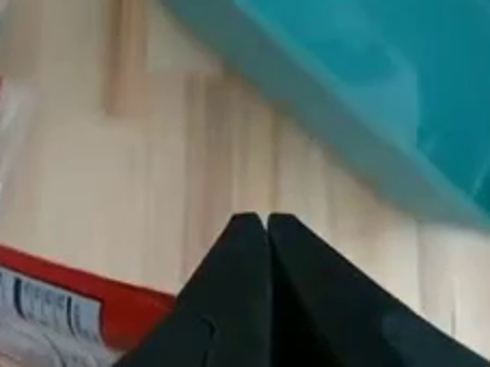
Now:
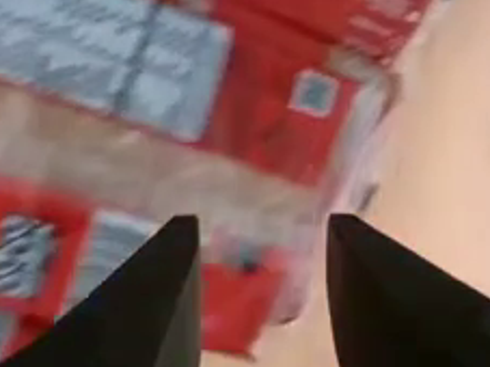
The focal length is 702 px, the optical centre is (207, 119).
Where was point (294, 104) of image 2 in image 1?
out of view
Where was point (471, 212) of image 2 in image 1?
out of view
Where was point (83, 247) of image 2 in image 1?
out of view
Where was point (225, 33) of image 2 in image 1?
out of view
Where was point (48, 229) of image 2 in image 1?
out of view
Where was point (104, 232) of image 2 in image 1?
out of view
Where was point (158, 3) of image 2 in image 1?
out of view
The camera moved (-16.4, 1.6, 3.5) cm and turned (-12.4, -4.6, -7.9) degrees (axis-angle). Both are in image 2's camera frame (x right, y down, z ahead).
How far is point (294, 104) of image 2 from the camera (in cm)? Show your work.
In image 1: out of view, so can't triangulate
Estimated depth ≈ 23.1 cm
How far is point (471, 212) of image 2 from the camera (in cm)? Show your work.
In image 1: out of view, so can't triangulate
Estimated depth ≈ 29.2 cm
